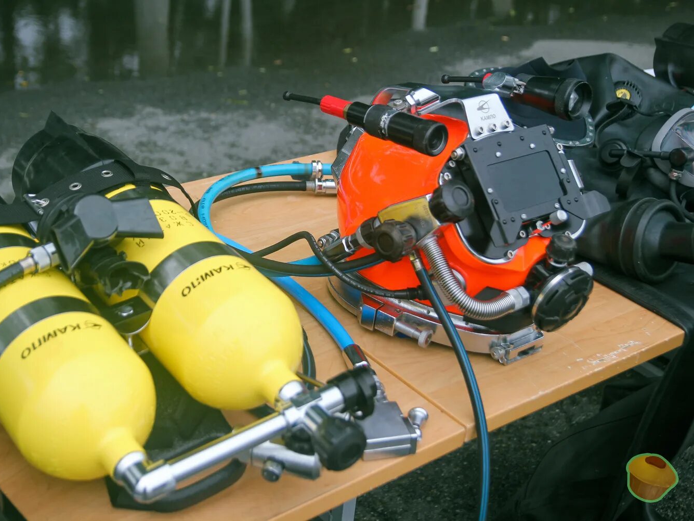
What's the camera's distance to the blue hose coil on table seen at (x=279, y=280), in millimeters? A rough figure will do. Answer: 1385
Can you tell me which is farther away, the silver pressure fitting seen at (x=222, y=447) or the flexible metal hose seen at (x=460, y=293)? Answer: flexible metal hose
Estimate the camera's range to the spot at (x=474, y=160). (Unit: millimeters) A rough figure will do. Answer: 1194
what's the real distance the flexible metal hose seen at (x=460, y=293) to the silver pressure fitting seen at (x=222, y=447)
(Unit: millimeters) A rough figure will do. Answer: 381
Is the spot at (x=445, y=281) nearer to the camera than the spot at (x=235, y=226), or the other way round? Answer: spot at (x=445, y=281)
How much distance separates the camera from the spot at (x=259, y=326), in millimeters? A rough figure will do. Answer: 1032
